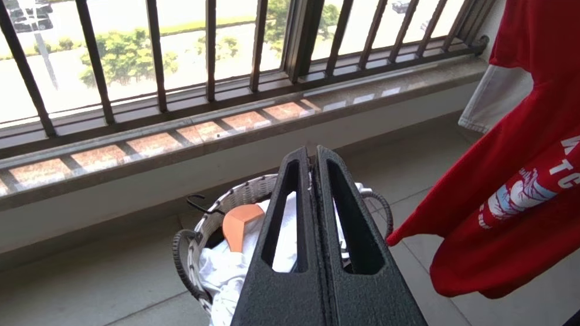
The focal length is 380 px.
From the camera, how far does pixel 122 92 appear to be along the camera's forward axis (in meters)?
0.905

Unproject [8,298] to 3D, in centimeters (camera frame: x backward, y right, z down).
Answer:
(-89.4, -69.2, 33.2)

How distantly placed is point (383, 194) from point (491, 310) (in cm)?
46.2

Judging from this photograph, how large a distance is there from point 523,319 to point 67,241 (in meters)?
1.281

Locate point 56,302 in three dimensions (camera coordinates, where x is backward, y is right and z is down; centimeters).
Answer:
(-90.6, -57.8, 34.5)

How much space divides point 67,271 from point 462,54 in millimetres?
1497

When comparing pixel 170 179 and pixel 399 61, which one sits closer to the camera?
pixel 170 179

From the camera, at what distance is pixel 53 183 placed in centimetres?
81.9

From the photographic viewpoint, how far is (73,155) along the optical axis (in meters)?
0.877

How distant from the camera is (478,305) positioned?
1.086 meters

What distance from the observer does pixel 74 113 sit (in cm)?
88.0

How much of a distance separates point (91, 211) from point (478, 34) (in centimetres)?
147.4

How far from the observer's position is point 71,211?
90.9 centimetres

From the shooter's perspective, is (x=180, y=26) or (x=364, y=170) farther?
(x=364, y=170)

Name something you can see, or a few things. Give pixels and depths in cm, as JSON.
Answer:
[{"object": "laundry basket", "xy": [195, 234], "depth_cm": 72.7}]

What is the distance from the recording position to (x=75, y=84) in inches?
32.43

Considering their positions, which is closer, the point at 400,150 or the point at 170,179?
the point at 170,179

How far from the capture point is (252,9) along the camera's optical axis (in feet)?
3.023
